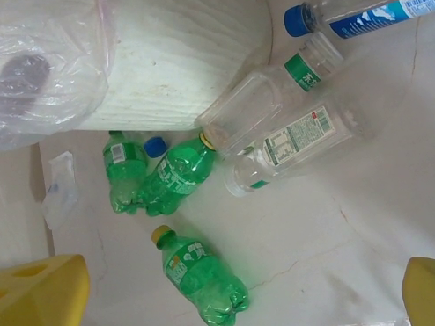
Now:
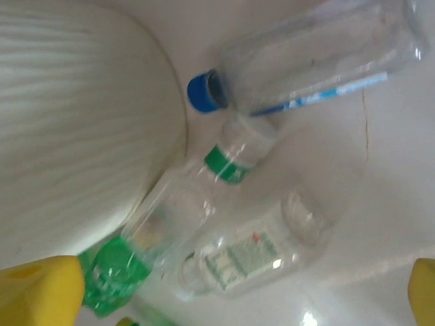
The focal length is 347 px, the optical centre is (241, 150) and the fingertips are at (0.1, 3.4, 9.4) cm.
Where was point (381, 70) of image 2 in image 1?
out of view
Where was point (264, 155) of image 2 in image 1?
[331, 74]
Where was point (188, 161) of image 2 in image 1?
[271, 67]
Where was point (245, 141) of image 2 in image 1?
[321, 51]
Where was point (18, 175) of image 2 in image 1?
[174, 8]
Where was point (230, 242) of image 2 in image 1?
[289, 124]
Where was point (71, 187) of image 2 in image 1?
[195, 42]
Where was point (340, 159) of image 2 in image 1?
[390, 82]
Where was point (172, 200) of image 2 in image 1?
[253, 90]
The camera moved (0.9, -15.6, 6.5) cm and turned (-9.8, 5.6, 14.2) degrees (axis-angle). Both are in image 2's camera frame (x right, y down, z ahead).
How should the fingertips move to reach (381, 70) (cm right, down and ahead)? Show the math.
Match in image 1: out of view, so can't triangulate
Estimated depth ≈ 17.9 cm
Right of the camera = (x - centre x) × depth / focal length = (381 - 241) × 17.9 / 347 = 7.2 cm
Down from the camera = (y - centre y) × depth / focal length = (70 - 150) × 17.9 / 347 = -4.1 cm
Offset = (right, down, depth) - fingertips = (7.2, -4.1, 17.9) - (0.1, 3.4, 9.4) = (7.1, -7.5, 8.5) cm
Between the fingers? no
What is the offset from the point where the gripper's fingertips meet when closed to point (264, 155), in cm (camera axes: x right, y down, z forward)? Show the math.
Match in image 1: (331, 74)
Lens distortion: small
Without the rotation = (331, 74) rotated by (9.8, -5.6, -14.2) degrees = (270, -6)
Disparity in y = -6 - 155 = -161 px
Pixels from centre = -6 - 150 = -156 px
Depth = (focal length × move down - pixels from centre × move ahead) / disparity = (347 × (-15.6) - (-156) × 6.5) / (-161) = (-5413.2 - (-1014)) / (-161) = -4399.2 / (-161) = 27.3 cm
Right of the camera = (x - centre x) × depth / focal length = (264 - 241) × 27.3 / 347 = 1.8 cm
Down from the camera = (y - centre y) × depth / focal length = (155 - 150) × 27.3 / 347 = 0.4 cm
Offset = (right, down, depth) - fingertips = (1.8, 0.4, 27.3) - (0.1, 3.4, 9.4) = (1.7, -3.0, 17.9) cm
Between the fingers? no
